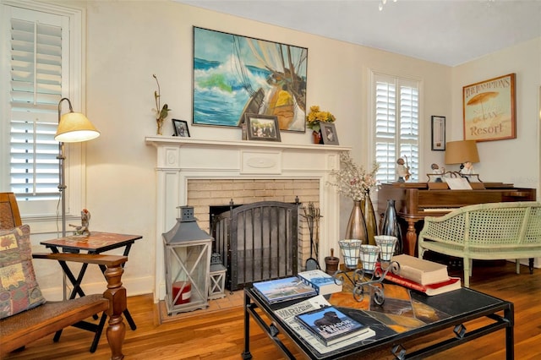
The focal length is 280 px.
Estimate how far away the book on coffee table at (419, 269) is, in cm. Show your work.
Opposite edges: (391, 263), (448, 279)
Physical size ≈ 32.5 cm
Apparent size = sqrt((448 - 391)^2 + (279 - 263)^2) = 59 px
Depth = focal length * physical size / apparent size = 280 * 32.5 / 59 = 154.2 cm
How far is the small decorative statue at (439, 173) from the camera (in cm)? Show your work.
Opposite edges: (436, 163), (439, 182)
Physical size ≈ 24.3 cm
Apparent size = sqrt((439 - 436)^2 + (182 - 163)^2) = 19 px
Depth = focal length * physical size / apparent size = 280 * 24.3 / 19 = 358.1 cm
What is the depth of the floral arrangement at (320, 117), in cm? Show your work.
Opposite edges: (306, 117), (335, 118)
Physical size ≈ 32.3 cm
Apparent size = sqrt((335 - 306)^2 + (118 - 117)^2) = 29 px
Depth = focal length * physical size / apparent size = 280 * 32.3 / 29 = 311.9 cm
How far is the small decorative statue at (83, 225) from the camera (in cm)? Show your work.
Opposite edges: (84, 208), (84, 235)
Physical size ≈ 19.1 cm
Apparent size = 235 - 208 = 27 px
Depth = focal length * physical size / apparent size = 280 * 19.1 / 27 = 198.1 cm
